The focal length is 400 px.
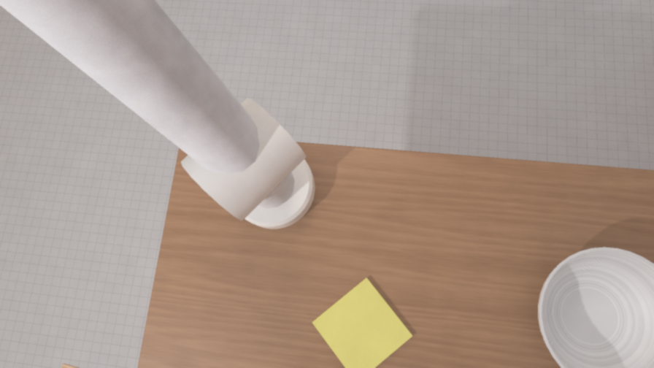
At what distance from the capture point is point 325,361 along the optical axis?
0.500 m

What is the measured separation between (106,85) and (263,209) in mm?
279

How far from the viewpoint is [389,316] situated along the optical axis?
500mm

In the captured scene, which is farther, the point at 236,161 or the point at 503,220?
the point at 503,220

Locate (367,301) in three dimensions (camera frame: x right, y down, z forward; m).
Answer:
(0.051, 0.148, 0.506)

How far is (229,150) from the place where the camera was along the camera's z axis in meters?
0.339

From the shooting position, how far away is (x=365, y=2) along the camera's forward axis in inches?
58.61

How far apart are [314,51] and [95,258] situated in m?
1.040

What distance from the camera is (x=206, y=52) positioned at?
58.89 inches

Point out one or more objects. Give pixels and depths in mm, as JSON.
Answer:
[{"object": "bowl", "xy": [599, 310], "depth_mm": 484}, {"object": "tile", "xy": [362, 328], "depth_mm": 500}]

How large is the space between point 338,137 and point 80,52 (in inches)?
46.31

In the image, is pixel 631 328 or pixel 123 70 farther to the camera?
pixel 631 328

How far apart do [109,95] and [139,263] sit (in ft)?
2.078

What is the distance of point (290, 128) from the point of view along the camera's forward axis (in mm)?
1408

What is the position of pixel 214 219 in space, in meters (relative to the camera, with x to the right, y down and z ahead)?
(-0.153, 0.048, 0.549)

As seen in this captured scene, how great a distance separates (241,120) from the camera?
338 mm

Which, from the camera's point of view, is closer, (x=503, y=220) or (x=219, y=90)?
(x=219, y=90)

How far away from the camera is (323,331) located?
1.649ft
